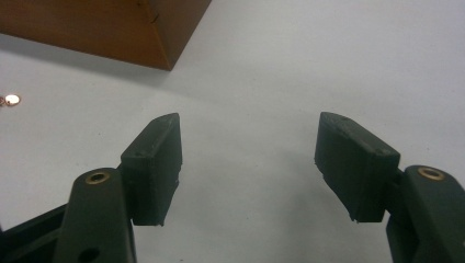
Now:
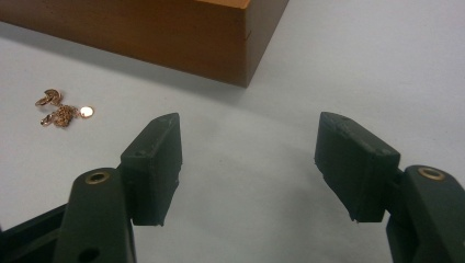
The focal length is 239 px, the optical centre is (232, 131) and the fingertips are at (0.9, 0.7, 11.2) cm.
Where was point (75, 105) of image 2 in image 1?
[1, 94]
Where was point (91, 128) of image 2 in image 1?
[17, 116]
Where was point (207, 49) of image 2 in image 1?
[124, 34]
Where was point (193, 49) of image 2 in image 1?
[112, 35]
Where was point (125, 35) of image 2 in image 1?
[48, 24]
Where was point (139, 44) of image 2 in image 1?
[64, 32]
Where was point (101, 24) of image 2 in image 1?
[21, 13]
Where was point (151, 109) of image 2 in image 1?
[80, 94]
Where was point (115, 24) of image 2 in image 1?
[35, 13]
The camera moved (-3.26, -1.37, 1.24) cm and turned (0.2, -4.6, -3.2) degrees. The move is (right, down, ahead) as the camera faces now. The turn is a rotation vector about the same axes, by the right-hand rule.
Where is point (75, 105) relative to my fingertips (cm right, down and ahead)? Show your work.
Match in image 1: (1, 94)
Lens distortion: small
With the camera's turn undone = (1, 94) rotated by (-0.2, 4.6, 3.2) degrees = (38, 86)
Disparity in x = 38 - 75 = -37 px
Pixels from centre = 38 - 232 = -194 px
Depth = (focal length * move right - pixels from centre * move ahead) / disparity = (239 * (-3.26) - (-194) * 1.24) / (-37) = (-779.14 - (-240.56)) / (-37) = -538.58 / (-37) = 14.6 cm
Right of the camera = (x - centre x) * depth / focal length = (75 - 232) * 14.6 / 239 = -9.6 cm
Down from the camera = (y - centre y) * depth / focal length = (105 - 131) * 14.6 / 239 = -1.6 cm
From the fingertips = (right, down, depth) - fingertips = (-9.6, -1.6, 14.6) - (0.9, 0.7, 11.2) = (-10.5, -2.3, 3.4) cm
Would the fingertips close on that exact spot? no
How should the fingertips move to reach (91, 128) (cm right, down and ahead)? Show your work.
Match in image 1: (17, 116)
Lens distortion: small
With the camera's turn undone = (17, 116) rotated by (-0.2, 4.6, 3.2) degrees = (51, 107)
Disparity in x = 51 - 91 = -40 px
Pixels from centre = 51 - 232 = -181 px
Depth = (focal length * move right - pixels from centre * move ahead) / disparity = (239 * (-3.26) - (-181) * 1.24) / (-40) = (-779.14 - (-224.44)) / (-40) = -554.7 / (-40) = 13.9 cm
Right of the camera = (x - centre x) * depth / focal length = (91 - 232) * 13.9 / 239 = -8.2 cm
Down from the camera = (y - centre y) * depth / focal length = (128 - 131) * 13.9 / 239 = -0.2 cm
From the fingertips = (right, down, depth) - fingertips = (-8.2, -0.2, 13.9) - (0.9, 0.7, 11.2) = (-9.1, -0.9, 2.7) cm
Would the fingertips close on that exact spot? no
